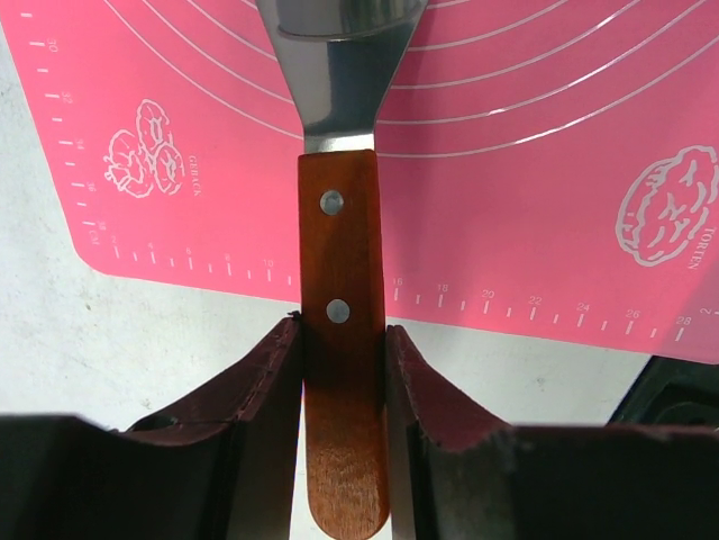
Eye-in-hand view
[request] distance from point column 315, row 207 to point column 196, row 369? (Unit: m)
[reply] approx. 0.163 m
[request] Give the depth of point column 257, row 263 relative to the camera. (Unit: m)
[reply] approx. 0.219 m
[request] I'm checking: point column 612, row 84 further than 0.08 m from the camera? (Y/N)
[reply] Y
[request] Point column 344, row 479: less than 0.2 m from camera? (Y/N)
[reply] Y
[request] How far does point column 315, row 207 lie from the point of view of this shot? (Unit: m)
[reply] approx. 0.141 m
